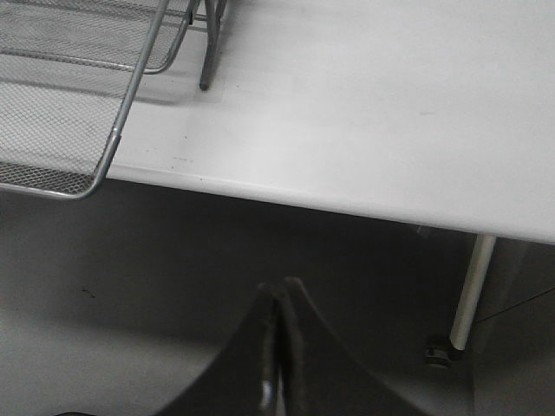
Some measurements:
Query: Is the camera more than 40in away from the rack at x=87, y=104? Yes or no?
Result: no
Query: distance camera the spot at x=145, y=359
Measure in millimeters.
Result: 1032mm
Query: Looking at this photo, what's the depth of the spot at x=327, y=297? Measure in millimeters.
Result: 1100mm
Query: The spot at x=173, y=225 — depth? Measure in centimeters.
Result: 118.2cm
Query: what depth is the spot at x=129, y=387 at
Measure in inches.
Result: 39.4in
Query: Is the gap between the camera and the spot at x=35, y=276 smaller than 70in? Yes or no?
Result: yes
